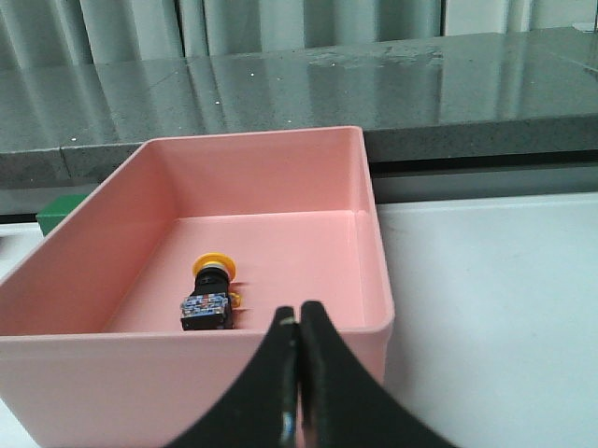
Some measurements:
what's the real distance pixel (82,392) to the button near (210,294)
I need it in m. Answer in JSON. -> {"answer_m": 0.115}
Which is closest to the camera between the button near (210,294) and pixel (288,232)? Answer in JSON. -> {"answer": "button near (210,294)"}
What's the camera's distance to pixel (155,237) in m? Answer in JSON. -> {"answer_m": 0.487}
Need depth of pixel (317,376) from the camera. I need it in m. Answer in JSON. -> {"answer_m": 0.080}
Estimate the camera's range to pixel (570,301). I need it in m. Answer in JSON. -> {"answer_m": 0.359}
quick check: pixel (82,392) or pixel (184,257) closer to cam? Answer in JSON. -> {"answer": "pixel (82,392)"}
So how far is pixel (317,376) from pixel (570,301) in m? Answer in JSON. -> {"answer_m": 0.348}
